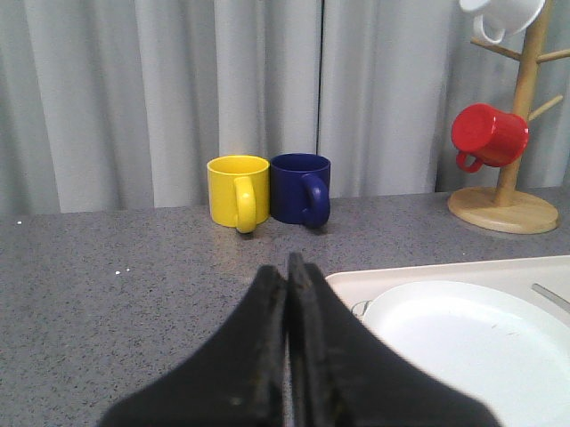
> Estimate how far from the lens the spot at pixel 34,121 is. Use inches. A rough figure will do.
Estimated at 26 in.
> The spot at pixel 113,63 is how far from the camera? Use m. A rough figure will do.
The spot at pixel 113,63 sits about 0.64 m away.
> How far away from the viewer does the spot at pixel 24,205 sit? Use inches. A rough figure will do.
Depth: 28 in.
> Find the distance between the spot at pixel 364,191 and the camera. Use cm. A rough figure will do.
About 72 cm.
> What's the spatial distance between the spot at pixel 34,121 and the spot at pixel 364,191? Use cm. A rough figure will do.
It's about 52 cm.
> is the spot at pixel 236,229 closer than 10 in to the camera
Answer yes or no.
no
